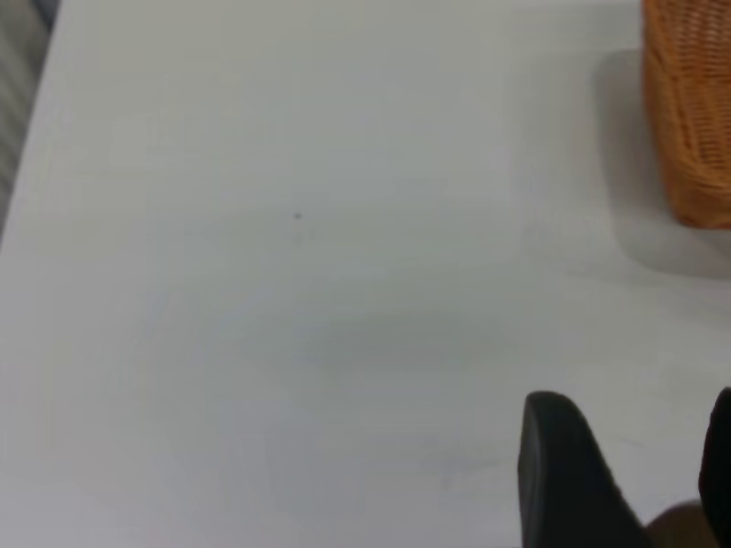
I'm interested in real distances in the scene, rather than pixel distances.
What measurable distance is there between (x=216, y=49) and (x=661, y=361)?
0.420 metres

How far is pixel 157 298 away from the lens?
0.482 meters

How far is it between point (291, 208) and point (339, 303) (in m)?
0.086

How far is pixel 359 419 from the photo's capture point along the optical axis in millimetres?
437

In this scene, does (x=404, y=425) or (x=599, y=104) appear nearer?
(x=404, y=425)

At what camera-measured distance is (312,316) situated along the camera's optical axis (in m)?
0.471

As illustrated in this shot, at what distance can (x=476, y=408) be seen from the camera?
17.24 inches

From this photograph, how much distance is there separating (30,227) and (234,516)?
263mm

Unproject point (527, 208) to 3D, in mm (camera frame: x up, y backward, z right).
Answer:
(53, -504, 111)

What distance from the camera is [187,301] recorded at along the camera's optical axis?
48.0 cm

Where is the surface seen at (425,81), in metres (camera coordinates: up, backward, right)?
(0.161, -0.562, 0.042)

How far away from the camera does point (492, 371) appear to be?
449mm

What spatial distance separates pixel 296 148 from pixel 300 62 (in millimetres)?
88

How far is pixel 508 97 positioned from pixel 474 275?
0.529 feet

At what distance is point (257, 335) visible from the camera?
1.530ft

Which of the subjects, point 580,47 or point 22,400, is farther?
point 580,47

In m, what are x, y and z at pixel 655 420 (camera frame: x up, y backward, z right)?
(-0.084, -0.430, 0.171)

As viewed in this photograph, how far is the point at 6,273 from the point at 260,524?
0.256m

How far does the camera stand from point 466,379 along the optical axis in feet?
1.465

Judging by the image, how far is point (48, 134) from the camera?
0.551 meters
